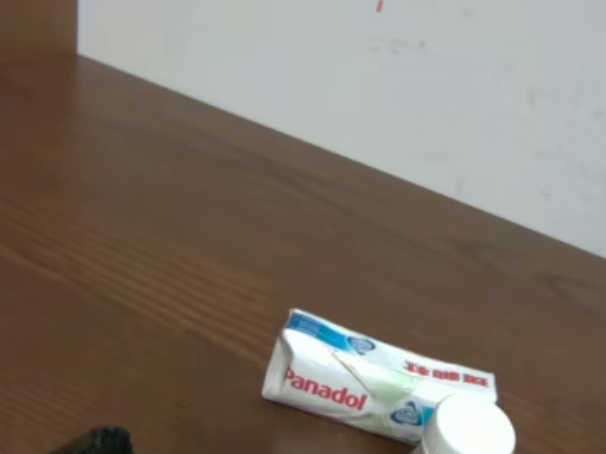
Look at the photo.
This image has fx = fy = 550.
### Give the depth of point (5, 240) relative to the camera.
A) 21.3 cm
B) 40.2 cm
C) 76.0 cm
B

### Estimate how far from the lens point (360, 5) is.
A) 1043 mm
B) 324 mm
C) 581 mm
C

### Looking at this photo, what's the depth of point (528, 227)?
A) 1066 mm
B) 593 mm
B

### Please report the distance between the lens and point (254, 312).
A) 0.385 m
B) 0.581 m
A

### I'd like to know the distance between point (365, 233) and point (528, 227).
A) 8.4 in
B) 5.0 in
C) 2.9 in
A

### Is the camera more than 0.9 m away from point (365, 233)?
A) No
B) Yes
A

